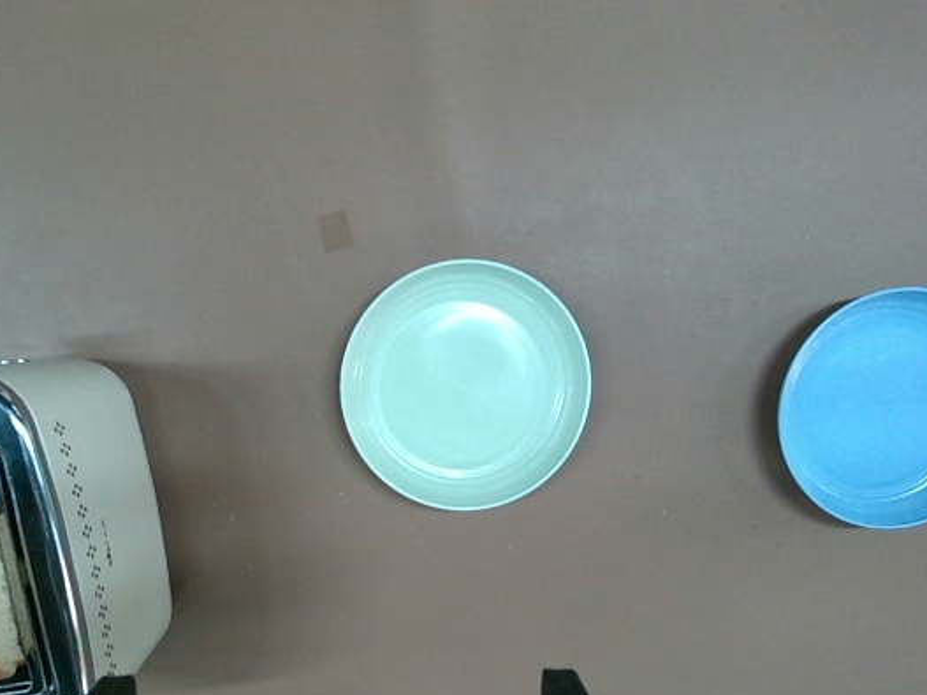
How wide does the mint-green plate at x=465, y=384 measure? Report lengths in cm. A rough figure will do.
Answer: Roughly 20 centimeters
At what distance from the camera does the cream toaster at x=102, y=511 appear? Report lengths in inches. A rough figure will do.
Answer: Roughly 18 inches
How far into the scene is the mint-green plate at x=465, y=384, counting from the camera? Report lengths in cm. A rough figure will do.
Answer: Roughly 56 centimeters
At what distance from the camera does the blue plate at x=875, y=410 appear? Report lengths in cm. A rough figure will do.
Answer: Roughly 57 centimeters
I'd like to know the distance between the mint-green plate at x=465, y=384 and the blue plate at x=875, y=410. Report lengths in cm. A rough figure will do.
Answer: Roughly 35 centimeters
